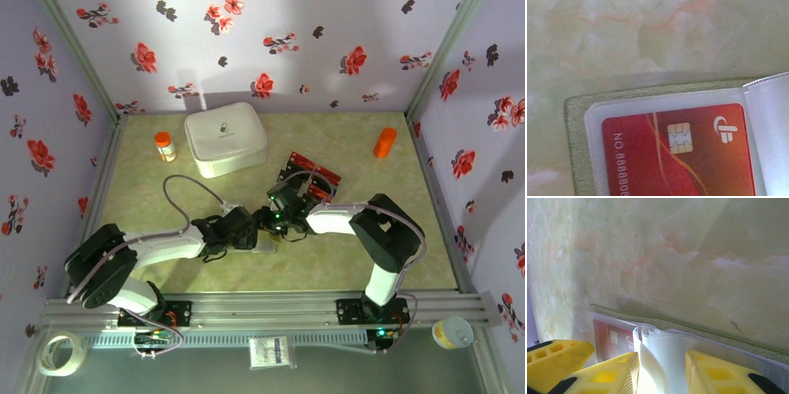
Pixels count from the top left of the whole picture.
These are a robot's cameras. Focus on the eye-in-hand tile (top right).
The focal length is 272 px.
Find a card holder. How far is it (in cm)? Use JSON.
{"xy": [576, 159], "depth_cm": 11.3}
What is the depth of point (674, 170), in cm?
11.0
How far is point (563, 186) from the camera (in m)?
0.112
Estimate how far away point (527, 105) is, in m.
0.112
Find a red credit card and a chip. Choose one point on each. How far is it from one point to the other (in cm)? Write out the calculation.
Red credit card: at (680, 192), depth ≈ 11.0 cm
Chip: at (680, 138), depth ≈ 11.1 cm
Difference across the image ≈ 2.2 cm
Depth difference = 11.1 - 11.0 = 0.1 cm
Distance = √(difference across the image² + depth difference²) = √(2.2² + 0.1²) = 2.2 cm
